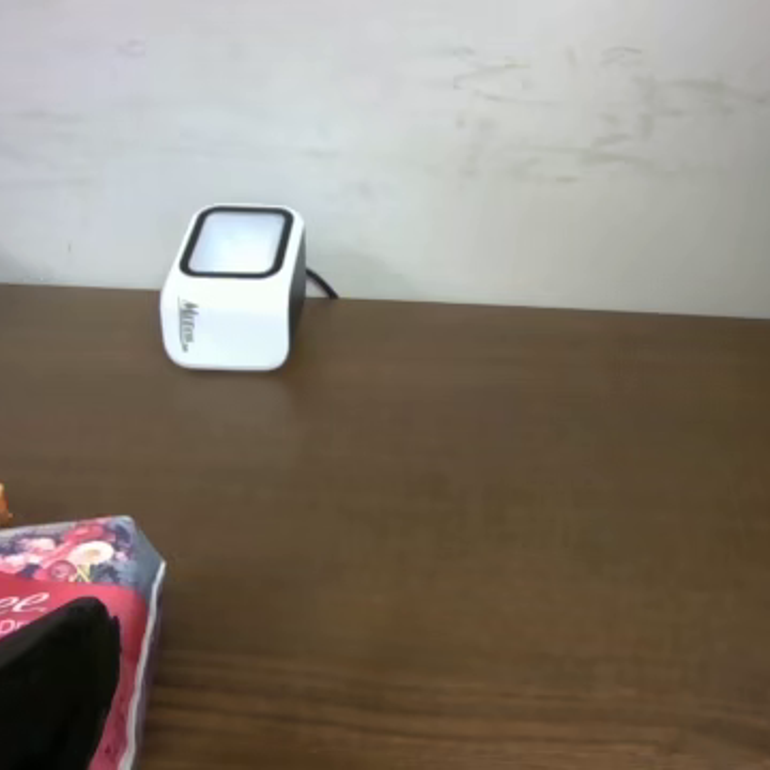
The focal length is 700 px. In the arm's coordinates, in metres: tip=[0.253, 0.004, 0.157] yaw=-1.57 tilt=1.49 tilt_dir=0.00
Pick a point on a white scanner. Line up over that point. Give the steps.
White scanner: pixel (232, 298)
Spot straight below the gripper: below the picture
Gap right in the picture ~ -0.149 m
Gap up in the picture ~ 0.380 m
Picture right, in the arm's axes = (cos(yaw), sin(yaw)) = (cos(-1.57), sin(-1.57)) = (0.001, -1.000)
Picture up, in the arm's axes = (-sin(yaw), cos(yaw)) = (1.000, 0.001)
Move = gap right * picture right + gap up * picture up = -0.149 * (0.001, -1.000) + 0.380 * (1.000, 0.001) = (0.380, 0.149) m
New position = tip + move = (0.253, 0.004) + (0.380, 0.149) = (0.633, 0.153) m
Distance to move = sqrt(0.380**2 + 0.149**2) = 0.408 m
Lined up to begin with (within 0.02 m)? 0.408 >= 0.02, so no
